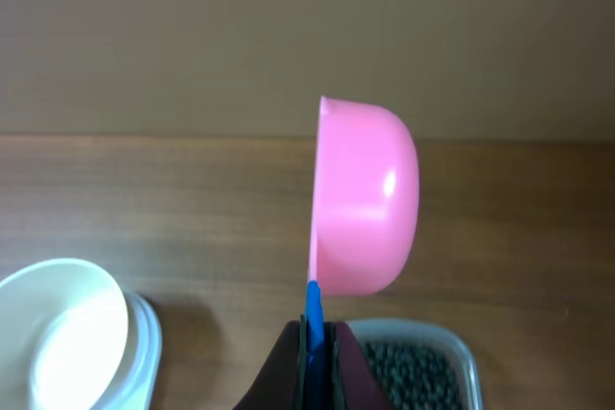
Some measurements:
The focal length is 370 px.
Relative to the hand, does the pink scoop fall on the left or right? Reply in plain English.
Right, I think.
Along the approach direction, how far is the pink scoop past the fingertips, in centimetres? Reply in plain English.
Estimated 3.3 cm.
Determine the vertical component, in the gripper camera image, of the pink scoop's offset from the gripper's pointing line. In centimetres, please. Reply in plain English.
3.5 cm up in the wrist view.
